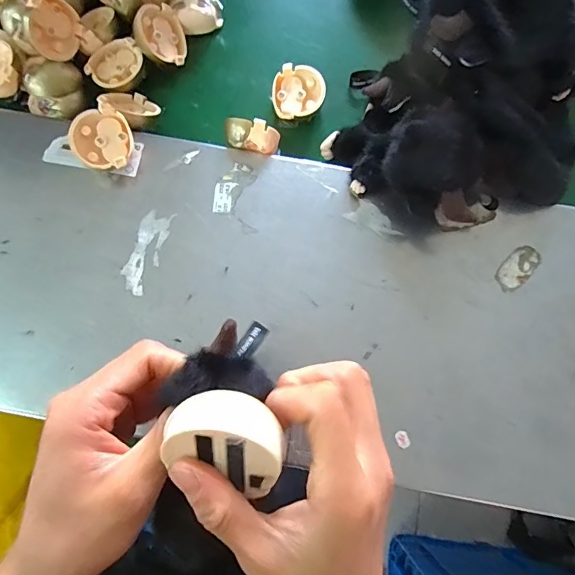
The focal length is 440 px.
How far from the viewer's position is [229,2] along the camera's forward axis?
0.431m

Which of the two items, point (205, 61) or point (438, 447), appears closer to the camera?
point (438, 447)

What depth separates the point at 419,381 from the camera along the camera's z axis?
1.099 feet

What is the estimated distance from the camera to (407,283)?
35.0cm

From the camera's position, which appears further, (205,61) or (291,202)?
(205,61)

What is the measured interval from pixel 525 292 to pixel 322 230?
0.168 m

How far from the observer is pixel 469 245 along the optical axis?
0.358m

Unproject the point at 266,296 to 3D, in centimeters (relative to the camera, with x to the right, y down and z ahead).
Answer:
(-1.6, 0.7, 34.7)

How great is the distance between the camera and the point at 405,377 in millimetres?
336

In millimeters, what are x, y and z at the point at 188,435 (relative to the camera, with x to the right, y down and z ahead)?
(-43, 64, 191)

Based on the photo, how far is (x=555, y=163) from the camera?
336 millimetres

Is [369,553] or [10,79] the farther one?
[10,79]

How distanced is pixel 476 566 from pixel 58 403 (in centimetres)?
88.5

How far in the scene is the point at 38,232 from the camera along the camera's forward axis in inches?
13.94

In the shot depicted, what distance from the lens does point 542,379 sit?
333 millimetres

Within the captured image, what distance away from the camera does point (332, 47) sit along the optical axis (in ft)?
1.414

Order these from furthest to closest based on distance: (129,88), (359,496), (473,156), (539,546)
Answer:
(539,546) > (129,88) > (473,156) > (359,496)

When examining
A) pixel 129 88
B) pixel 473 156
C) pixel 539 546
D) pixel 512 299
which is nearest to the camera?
pixel 473 156

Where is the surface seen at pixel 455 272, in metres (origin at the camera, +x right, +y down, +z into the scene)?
(0.134, -0.012, 0.353)

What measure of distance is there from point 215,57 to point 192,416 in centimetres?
35.4

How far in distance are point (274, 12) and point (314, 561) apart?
0.462 m

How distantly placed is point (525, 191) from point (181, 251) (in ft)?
0.918

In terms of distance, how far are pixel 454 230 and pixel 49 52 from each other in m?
0.368
